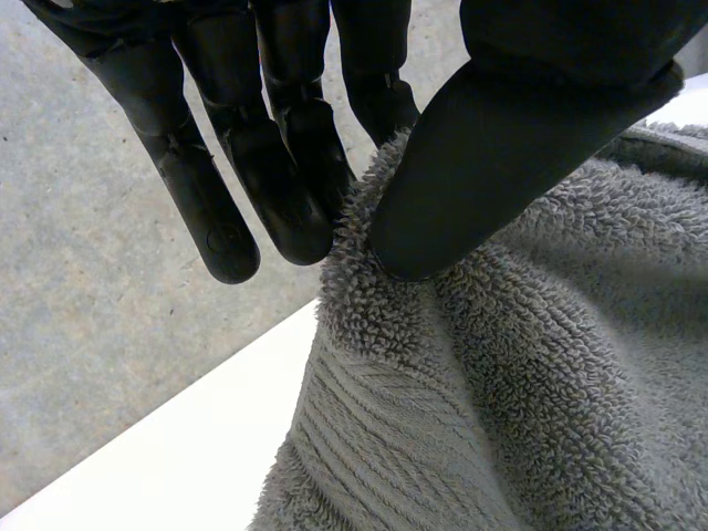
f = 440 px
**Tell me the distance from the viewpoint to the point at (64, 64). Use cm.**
51.7 centimetres

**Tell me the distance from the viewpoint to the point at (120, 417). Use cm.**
56.9 centimetres

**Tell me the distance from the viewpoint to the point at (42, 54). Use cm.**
50.7 centimetres

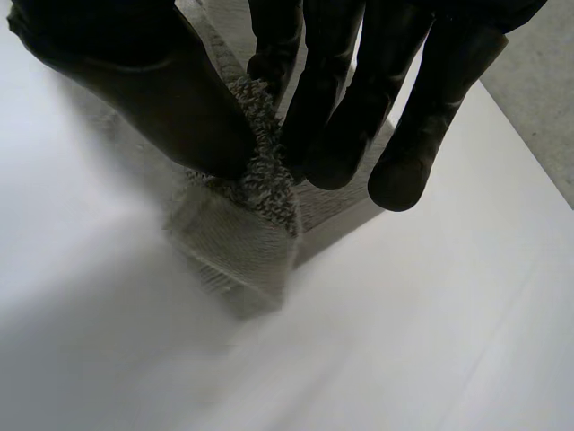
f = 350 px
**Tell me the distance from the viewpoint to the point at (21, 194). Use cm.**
17.9 centimetres

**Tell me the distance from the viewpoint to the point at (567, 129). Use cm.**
55.6 centimetres

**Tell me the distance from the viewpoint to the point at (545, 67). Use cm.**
54.7 centimetres

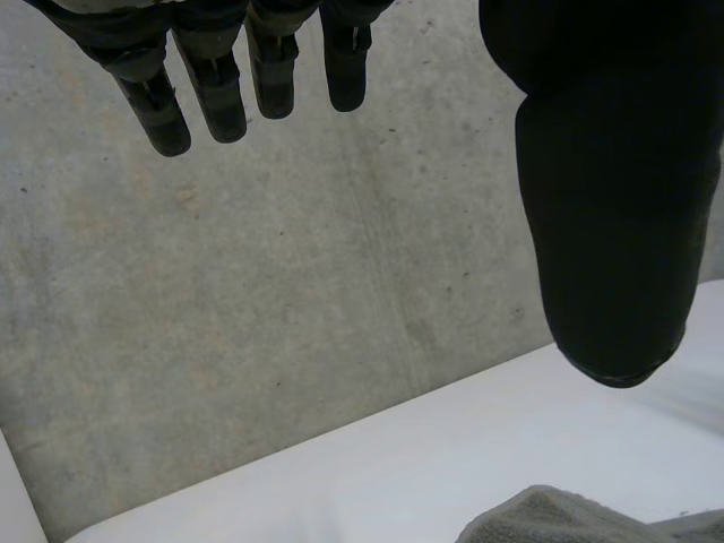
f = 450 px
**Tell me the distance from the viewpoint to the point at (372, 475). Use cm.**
55.7 centimetres

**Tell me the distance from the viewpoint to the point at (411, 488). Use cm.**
51.6 centimetres

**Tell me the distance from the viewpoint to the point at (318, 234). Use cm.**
68.0 centimetres

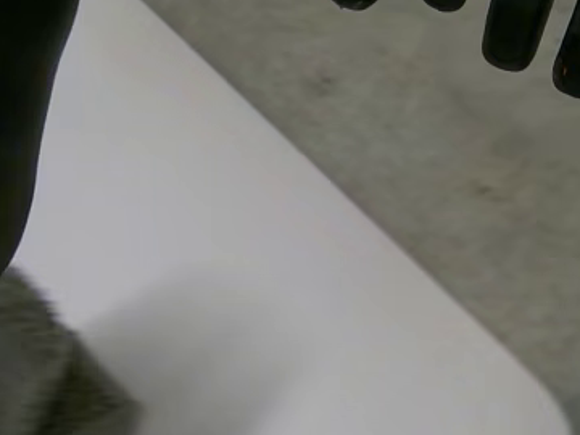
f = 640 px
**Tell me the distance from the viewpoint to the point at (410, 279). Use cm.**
63.7 centimetres

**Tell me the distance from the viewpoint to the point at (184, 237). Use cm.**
42.0 centimetres

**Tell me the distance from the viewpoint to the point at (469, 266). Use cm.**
68.4 centimetres

